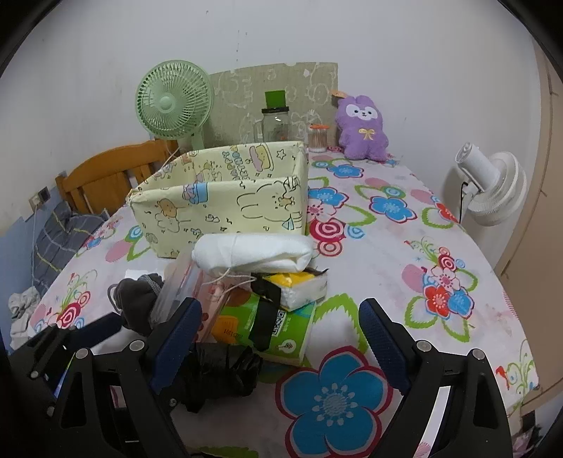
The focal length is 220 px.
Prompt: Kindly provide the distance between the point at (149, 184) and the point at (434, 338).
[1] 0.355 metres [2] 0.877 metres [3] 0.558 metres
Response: [1] 0.355 metres

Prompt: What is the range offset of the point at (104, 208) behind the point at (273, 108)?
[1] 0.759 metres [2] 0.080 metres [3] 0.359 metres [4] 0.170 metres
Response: [3] 0.359 metres

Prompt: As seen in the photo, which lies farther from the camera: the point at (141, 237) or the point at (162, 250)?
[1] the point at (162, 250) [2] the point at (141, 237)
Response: [2] the point at (141, 237)

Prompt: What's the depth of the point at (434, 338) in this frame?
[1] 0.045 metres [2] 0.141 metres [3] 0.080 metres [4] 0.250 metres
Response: [2] 0.141 metres

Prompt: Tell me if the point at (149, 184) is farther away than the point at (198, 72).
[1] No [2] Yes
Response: [1] No

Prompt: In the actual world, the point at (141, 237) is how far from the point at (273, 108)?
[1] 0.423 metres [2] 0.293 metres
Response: [1] 0.423 metres

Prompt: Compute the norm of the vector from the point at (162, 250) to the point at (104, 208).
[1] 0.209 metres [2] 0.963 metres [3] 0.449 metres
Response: [2] 0.963 metres

